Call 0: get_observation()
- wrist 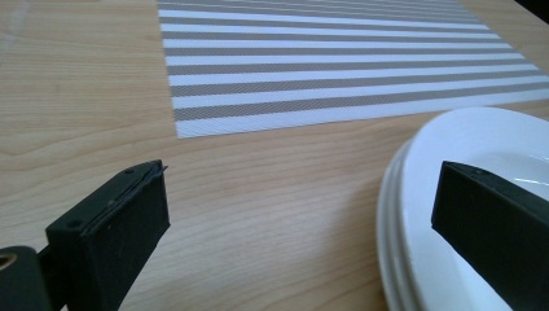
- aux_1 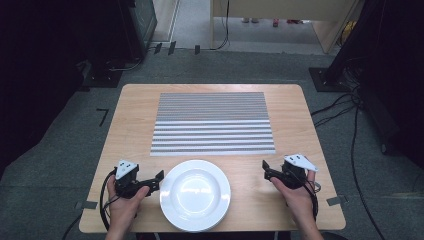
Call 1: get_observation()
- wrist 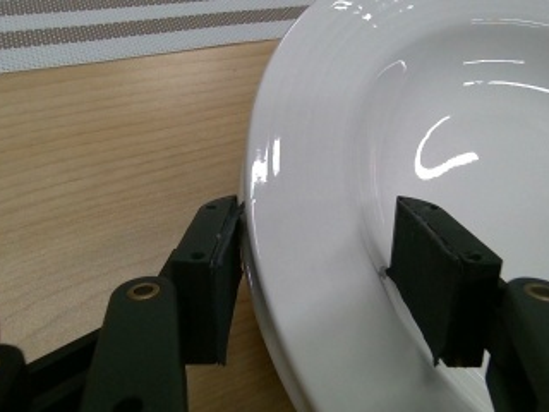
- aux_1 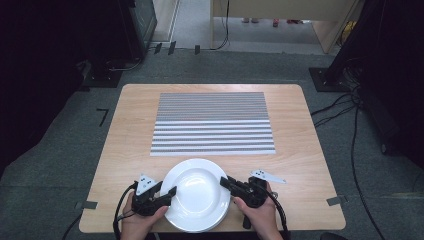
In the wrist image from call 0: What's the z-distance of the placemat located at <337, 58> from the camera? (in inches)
Somewhere near 10.6 inches.
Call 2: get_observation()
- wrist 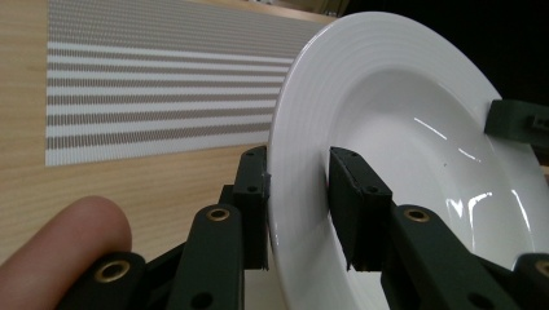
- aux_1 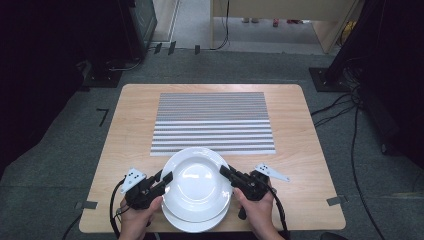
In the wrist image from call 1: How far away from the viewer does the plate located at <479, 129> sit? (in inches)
It's 6.0 inches away.
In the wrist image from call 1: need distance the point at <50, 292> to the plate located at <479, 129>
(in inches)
Around 6.7 inches, point to point.
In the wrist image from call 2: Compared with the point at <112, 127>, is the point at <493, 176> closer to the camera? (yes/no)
Yes
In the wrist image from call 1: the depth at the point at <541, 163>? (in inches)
It's 6.2 inches away.
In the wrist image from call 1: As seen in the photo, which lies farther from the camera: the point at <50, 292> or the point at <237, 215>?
Probably the point at <50, 292>.
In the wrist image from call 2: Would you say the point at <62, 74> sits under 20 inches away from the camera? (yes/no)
Yes
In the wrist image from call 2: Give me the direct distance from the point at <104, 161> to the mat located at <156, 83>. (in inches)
Roughly 4.1 inches.
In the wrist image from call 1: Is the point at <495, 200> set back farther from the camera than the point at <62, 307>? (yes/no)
Yes
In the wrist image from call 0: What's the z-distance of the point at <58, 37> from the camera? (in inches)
Approximately 8.1 inches.
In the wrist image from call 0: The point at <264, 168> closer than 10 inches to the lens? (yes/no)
Yes
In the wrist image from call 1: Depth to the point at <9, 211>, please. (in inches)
Looks like 5.0 inches.
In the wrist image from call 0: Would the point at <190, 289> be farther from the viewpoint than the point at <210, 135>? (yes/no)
No
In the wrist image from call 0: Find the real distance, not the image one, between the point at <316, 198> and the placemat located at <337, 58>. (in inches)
roughly 6.2 inches
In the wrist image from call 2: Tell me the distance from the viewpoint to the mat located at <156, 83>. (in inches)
Estimated at 10.3 inches.
